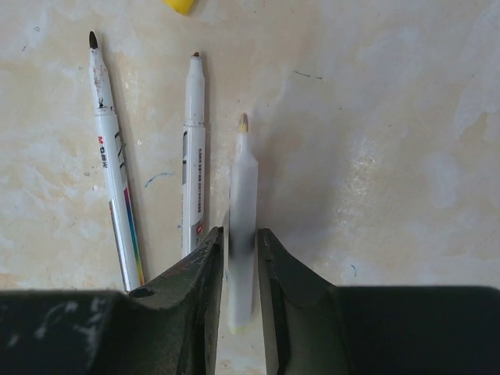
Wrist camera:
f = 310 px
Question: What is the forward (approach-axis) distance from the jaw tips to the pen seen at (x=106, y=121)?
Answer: 1.4 inches

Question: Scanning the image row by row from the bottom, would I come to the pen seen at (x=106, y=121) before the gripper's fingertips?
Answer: no

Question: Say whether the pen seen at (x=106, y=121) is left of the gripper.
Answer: yes

